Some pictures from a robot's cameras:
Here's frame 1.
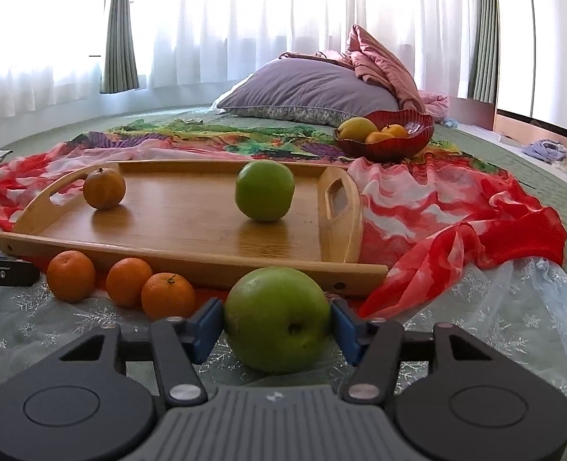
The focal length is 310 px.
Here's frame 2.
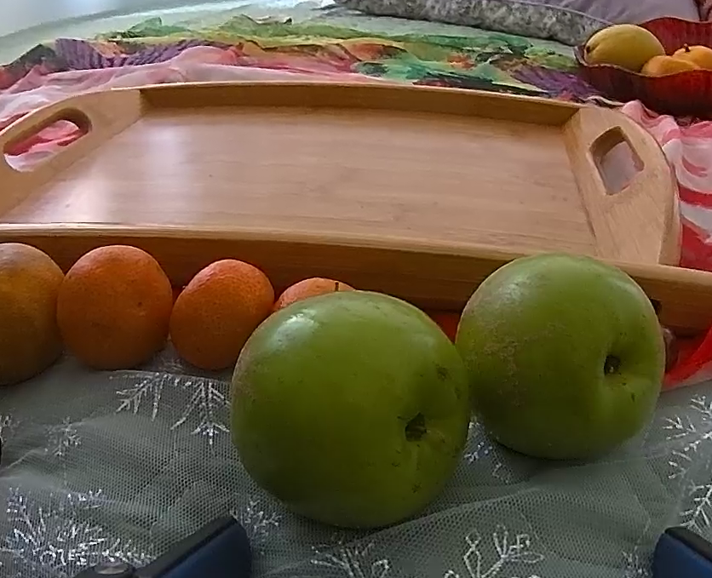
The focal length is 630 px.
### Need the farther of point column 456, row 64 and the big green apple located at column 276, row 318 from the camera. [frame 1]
Point column 456, row 64

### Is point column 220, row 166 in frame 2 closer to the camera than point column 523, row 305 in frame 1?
No

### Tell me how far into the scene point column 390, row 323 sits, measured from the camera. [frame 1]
About 9.4 cm

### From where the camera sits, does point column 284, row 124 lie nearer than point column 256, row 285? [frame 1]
No

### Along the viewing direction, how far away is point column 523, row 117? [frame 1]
About 105.1 cm

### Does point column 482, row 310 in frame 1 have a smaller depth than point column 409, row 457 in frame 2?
No

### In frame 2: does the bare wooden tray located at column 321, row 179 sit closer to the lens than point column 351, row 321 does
No

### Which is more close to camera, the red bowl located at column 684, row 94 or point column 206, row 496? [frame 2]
Point column 206, row 496

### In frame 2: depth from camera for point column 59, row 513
About 14.8 cm

